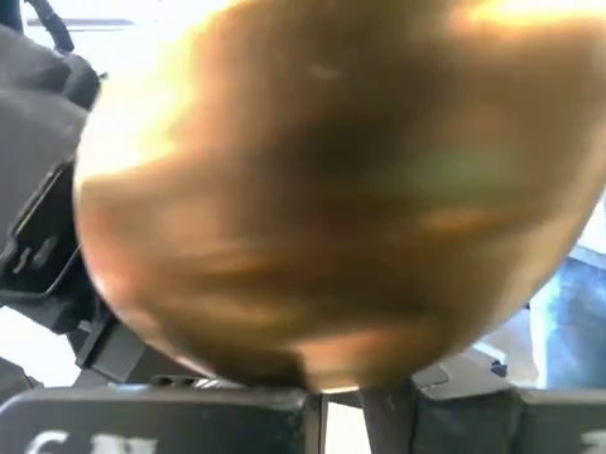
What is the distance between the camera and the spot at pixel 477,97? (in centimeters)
6 centimeters or so.

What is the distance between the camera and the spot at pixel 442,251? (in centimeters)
6 centimeters or so.

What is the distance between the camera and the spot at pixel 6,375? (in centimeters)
40 centimeters or so.

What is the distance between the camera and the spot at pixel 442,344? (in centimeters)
7 centimeters or so.

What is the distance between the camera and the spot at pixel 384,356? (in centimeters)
7 centimeters or so.

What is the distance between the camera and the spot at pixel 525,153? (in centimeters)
6 centimeters or so.

